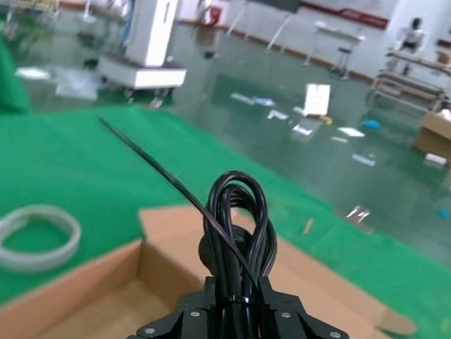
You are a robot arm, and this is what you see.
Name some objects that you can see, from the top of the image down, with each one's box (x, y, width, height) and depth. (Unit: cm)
- humanoid robot: [389, 18, 39, 57]; 577.5 cm
- white small table: [304, 21, 62, 58]; 593.3 cm

